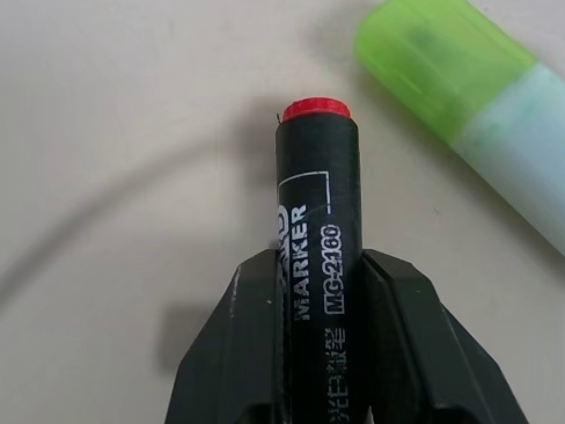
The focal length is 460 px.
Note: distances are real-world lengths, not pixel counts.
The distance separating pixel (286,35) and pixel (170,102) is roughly 1.4 in.
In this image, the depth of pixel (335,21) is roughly 4.9 in.
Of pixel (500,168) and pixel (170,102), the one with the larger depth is pixel (170,102).
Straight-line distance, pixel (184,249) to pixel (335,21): 2.8 in.
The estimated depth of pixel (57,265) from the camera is 4.5 in.
